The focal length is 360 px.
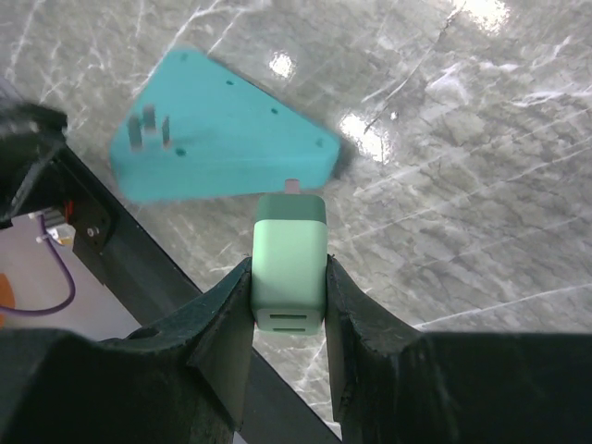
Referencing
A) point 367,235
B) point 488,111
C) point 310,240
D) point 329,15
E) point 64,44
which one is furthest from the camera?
point 64,44

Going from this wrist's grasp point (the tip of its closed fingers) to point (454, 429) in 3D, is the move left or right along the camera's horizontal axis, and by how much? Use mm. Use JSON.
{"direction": "right", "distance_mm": 18}

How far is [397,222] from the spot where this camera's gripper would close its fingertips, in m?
0.124

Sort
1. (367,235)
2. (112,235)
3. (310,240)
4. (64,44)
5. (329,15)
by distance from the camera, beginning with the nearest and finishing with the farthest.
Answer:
1. (310,240)
2. (329,15)
3. (367,235)
4. (64,44)
5. (112,235)

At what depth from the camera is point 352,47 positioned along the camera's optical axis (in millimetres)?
229

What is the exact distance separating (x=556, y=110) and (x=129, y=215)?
38.7 cm

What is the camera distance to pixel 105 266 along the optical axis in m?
0.441

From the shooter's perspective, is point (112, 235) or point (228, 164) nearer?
point (228, 164)

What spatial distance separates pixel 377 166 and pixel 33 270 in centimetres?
56.1

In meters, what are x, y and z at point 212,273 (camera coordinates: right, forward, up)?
(-0.089, 0.358, -0.052)

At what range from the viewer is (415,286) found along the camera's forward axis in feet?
0.844

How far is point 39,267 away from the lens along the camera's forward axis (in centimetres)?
53.4

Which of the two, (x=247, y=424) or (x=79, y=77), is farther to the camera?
(x=79, y=77)

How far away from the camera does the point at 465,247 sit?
232 mm

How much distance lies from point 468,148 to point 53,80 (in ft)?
1.385

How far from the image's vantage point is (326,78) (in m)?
0.243

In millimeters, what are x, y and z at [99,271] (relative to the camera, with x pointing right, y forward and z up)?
(-254, 452, -64)

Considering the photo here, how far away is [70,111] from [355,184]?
0.332 metres

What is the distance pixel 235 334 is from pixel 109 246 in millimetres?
412

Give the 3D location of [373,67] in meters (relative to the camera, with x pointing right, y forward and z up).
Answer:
(0.044, 0.226, 0.096)

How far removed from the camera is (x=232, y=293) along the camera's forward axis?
98 mm

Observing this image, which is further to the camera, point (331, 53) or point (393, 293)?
point (393, 293)

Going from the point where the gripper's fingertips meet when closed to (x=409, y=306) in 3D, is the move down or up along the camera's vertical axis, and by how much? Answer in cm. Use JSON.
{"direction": "down", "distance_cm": 4.5}

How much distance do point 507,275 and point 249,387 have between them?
8.57 inches

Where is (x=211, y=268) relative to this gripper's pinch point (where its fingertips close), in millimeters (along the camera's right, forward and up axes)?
(-84, 208, -29)

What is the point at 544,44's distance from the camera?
183mm

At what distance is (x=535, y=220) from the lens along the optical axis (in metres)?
0.209
